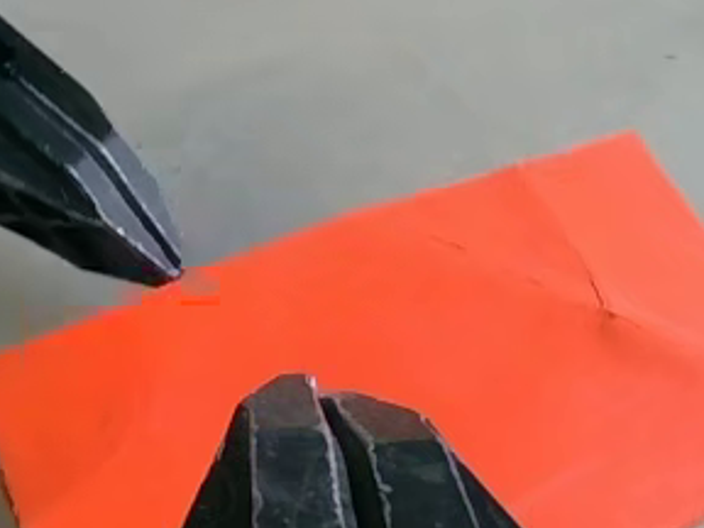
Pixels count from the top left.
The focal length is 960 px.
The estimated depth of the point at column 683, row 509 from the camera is 6.7 inches.
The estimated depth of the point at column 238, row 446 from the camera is 3.1 inches.
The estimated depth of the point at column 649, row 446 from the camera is 6.8 inches.
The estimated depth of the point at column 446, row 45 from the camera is 11.3 inches.
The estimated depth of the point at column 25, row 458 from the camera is 6.1 inches.
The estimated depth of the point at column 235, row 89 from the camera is 10.6 inches.
